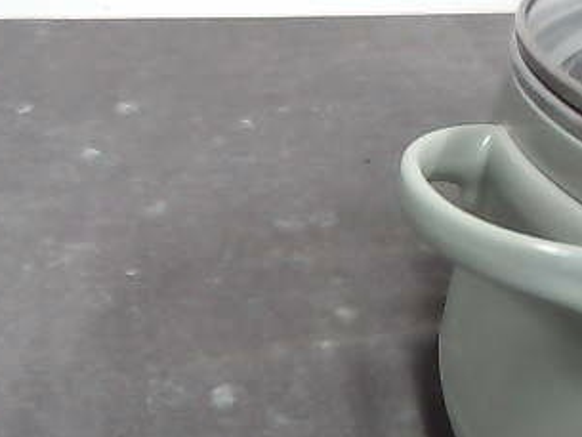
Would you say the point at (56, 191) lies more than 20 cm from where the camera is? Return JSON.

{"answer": true}

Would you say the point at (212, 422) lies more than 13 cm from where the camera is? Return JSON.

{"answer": true}

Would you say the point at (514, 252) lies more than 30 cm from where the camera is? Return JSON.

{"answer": false}

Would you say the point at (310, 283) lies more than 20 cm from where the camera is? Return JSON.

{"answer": true}

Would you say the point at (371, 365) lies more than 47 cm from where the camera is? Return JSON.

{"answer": false}

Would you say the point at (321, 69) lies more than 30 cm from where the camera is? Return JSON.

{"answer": true}

